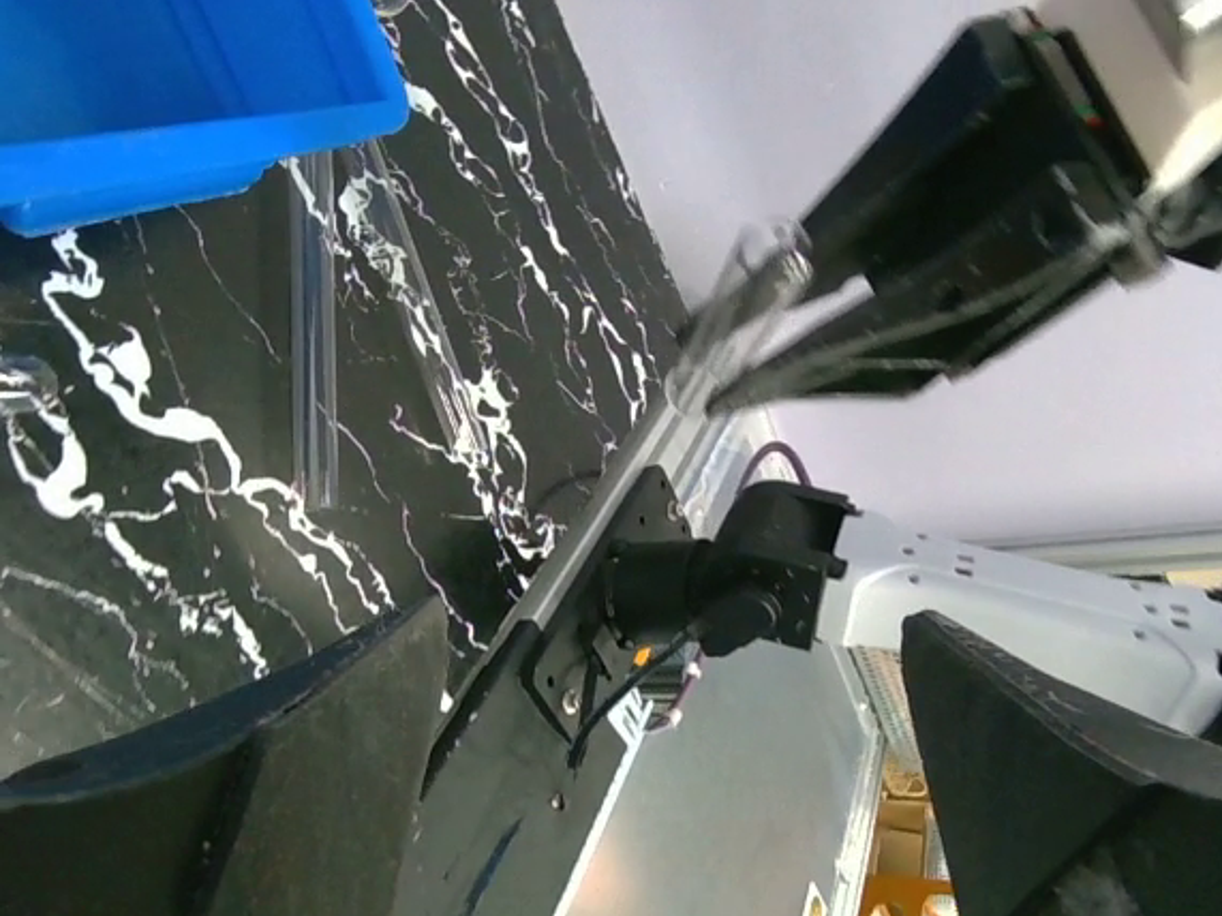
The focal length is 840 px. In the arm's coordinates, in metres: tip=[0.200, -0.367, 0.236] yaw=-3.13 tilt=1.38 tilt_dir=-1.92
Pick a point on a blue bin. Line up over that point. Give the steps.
Blue bin: at (140, 103)
Spot straight below the gripper: (40, 678)
Gap right in the picture ≈ -0.017 m (as if seen from straight overhead; perspective puts the point's pixel right of the landing spot)
Gap up in the picture ≈ 0.198 m
Picture right, in the arm's axes = (cos(yaw), sin(yaw)) = (cos(-3.13), sin(-3.13)) = (-1.000, -0.012)
Picture up, in the arm's axes = (-sin(yaw), cos(yaw)) = (0.012, -1.000)
Move = gap right × picture right + gap up × picture up = -0.017 × (-1.000, -0.012) + 0.198 × (0.012, -1.000) = (0.019, -0.198) m
Goal = tip + move = (0.200, -0.367) + (0.019, -0.198) = (0.219, -0.565) m
Length of the move = √(0.019² + (-0.198)²) = 0.199 m
Lined up to begin with (within 0.02 m)? 0.199 ≥ 0.02, so no
